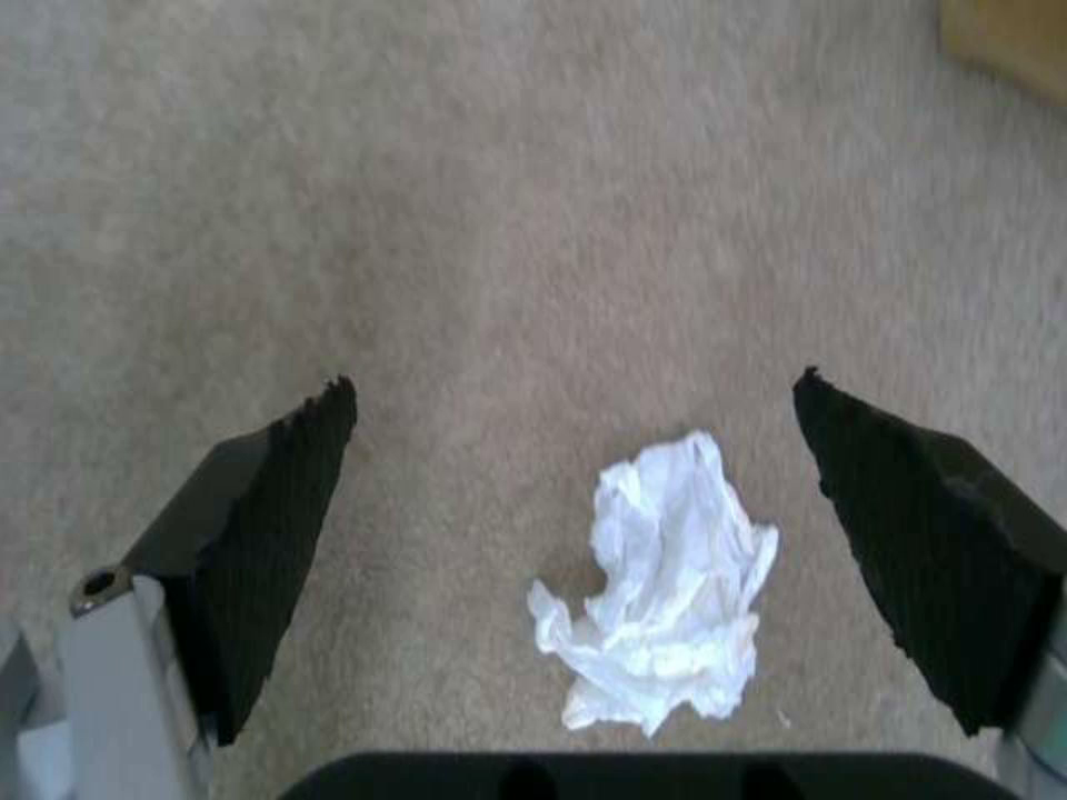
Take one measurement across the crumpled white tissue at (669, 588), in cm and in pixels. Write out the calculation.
Physical size ≈ 10.0 cm
Endpoints: (535, 634), (778, 551)
Size in pixels = √((778 − 535)² + (634 − 551)²) = 257 px
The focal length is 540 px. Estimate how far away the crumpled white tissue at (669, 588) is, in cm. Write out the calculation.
Distance = focal length × physical size ÷ size in pixels = 540 × 10.0 ÷ 257 = 21.0 cm
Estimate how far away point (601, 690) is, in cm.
21.4
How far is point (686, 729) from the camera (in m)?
0.219
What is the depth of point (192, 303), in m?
0.282
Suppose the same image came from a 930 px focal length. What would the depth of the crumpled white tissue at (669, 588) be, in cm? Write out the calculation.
Distance = focal length × physical size ÷ size in pixels = 930 × 10.0 ÷ 257 = 36.2 cm
